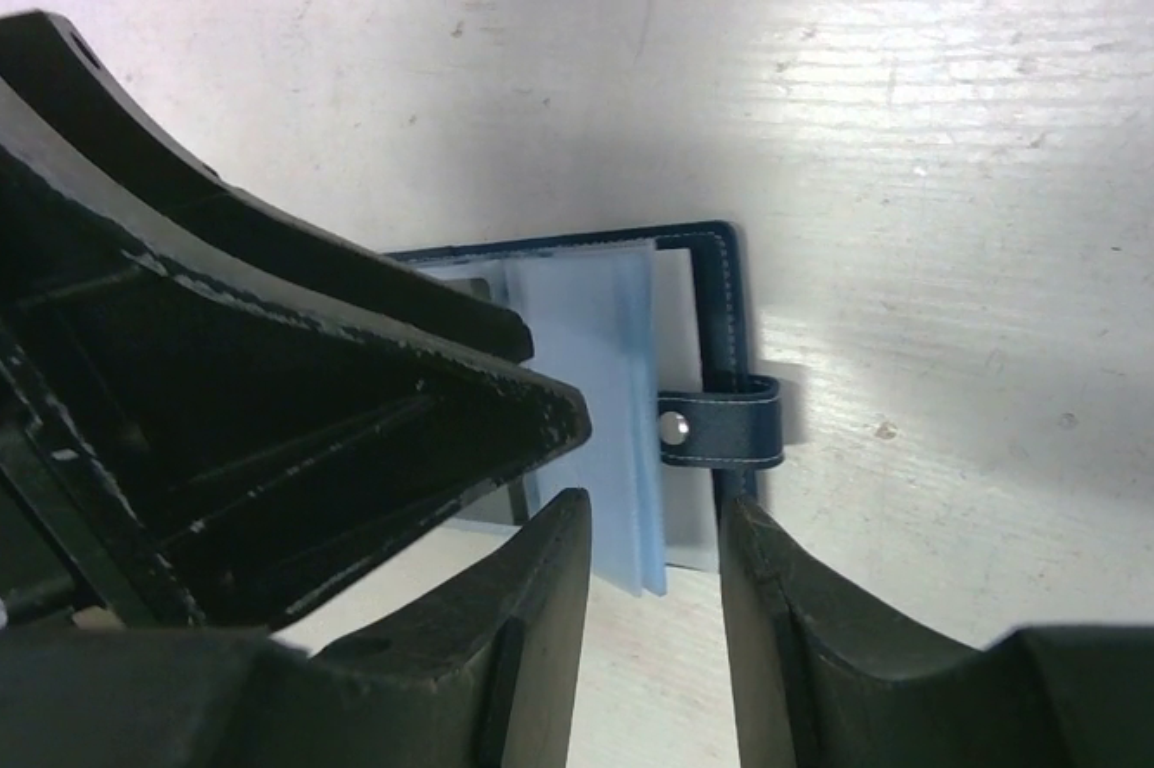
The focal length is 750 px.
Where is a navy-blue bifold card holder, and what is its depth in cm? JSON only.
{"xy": [625, 298], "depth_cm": 21.3}
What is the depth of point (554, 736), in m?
0.10
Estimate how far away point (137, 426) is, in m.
0.12
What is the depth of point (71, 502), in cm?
11.0
